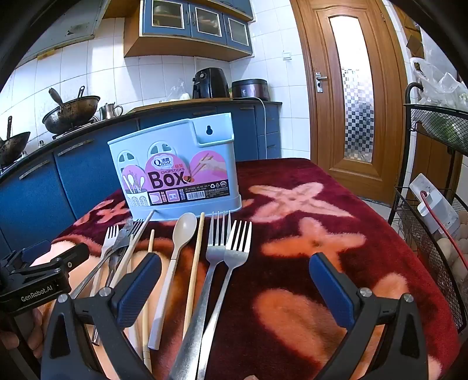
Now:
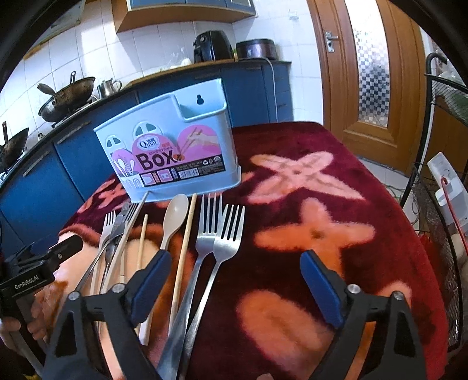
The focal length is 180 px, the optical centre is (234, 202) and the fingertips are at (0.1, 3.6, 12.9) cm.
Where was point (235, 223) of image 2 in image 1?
[243, 236]
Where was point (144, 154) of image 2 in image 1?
[156, 172]
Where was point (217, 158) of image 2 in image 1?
[223, 183]
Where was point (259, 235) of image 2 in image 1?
[265, 246]
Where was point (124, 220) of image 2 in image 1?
[128, 234]
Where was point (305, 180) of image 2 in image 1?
[300, 205]
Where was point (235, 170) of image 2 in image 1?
[237, 196]
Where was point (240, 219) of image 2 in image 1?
[247, 233]
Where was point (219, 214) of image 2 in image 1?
[228, 229]
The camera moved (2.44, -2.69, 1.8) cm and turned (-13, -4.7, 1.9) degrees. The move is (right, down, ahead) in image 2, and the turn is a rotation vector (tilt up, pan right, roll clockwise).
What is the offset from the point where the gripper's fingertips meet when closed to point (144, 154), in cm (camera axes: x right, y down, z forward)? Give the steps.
Match in image 1: (156, 172)
Lens distortion: too large to triangulate
Depth ~ 20.3 cm
Right of the camera ~ -11.6 cm
Down from the camera ~ -6.2 cm
Offset = (right, down, depth) - fingertips = (-11.6, -6.2, 20.3) - (0.1, 3.6, 12.9) = (-11.7, -9.8, 7.4) cm
If I closed now, would that point be between the fingertips? no
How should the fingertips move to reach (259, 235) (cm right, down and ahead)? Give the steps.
Match in image 1: (265, 246)
Lens distortion: small
Corrected for the turn = (265, 246) rotated by (13, 4.7, -1.9) degrees = (280, 203)
Shift in y = 203 - 235 = -32 px
Pixels from centre = 203 - 202 = 1 px
Depth = (focal length * move down - pixels from centre * move ahead) / shift = (180 * (-2.69) - 1 * 1.8) / (-32) = (-484.2 - 1.8) / (-32) = -486 / (-32) = 15.2 cm
Right of the camera = (x - centre x) * depth / focal length = (259 - 234) * 15.2 / 180 = 2.1 cm
Down from the camera = (y - centre y) * depth / focal length = (235 - 202) * 15.2 / 180 = 2.8 cm
Offset = (right, down, depth) - fingertips = (2.1, 2.8, 15.2) - (0.1, 3.6, 12.9) = (2.0, -0.8, 2.3) cm
If I closed now, would that point be between the fingertips? no
